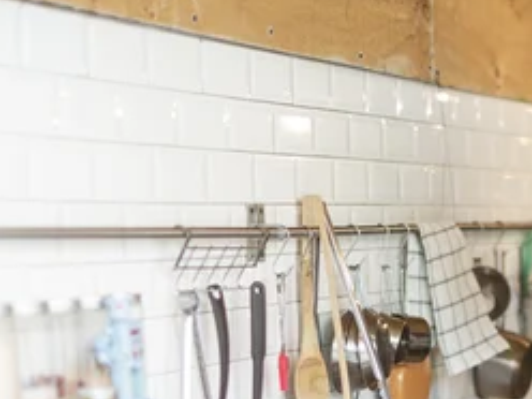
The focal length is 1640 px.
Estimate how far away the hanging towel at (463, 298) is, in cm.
427.0
